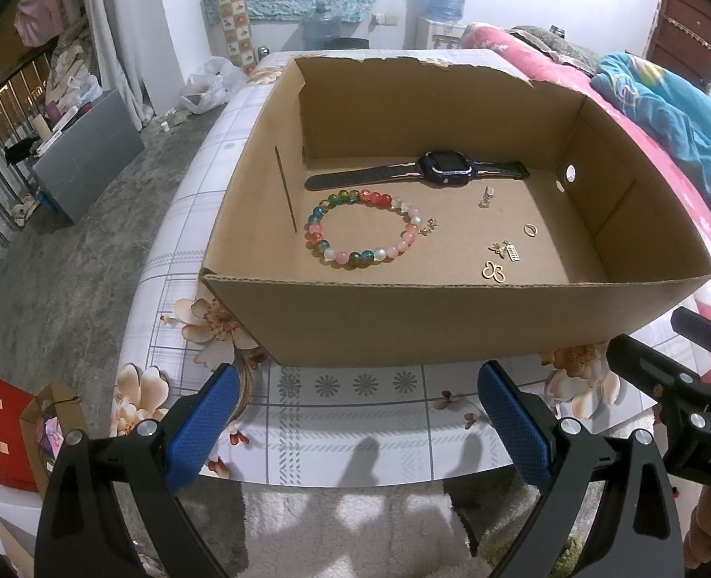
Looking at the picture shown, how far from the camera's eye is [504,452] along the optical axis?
0.504 feet

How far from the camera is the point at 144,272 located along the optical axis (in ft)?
0.747

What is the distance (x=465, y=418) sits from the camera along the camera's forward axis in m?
0.167

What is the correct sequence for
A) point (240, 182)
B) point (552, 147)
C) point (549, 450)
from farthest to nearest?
point (552, 147) → point (240, 182) → point (549, 450)

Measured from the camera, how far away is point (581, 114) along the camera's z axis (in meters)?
0.202

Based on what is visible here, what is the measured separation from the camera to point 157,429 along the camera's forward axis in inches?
2.45

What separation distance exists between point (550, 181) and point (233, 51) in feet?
6.657

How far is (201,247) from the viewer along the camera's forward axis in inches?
9.12

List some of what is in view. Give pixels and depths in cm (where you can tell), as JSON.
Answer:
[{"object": "cardboard box", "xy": [455, 324], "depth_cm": 11.7}, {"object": "small rectangular pendant", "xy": [513, 252], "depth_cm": 22.5}, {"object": "dark smartwatch", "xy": [443, 168], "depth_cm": 25.5}, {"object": "small silver clasp", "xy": [488, 196], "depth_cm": 25.6}, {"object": "multicolored bead bracelet", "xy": [365, 229]}, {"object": "gold ring", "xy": [529, 229]}]

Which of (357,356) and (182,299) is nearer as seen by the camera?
(357,356)

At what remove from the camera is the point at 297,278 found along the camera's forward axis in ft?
0.710

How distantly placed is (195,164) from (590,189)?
1.431 feet

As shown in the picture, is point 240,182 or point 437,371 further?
point 437,371

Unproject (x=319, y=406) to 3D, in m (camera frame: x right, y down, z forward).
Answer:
(-0.022, 0.072, 0.174)

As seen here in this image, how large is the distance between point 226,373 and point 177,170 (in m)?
1.276

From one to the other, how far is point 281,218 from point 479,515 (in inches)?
13.41

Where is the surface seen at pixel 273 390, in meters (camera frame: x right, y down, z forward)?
(-0.053, 0.065, 0.178)

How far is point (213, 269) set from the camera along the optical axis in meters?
0.091
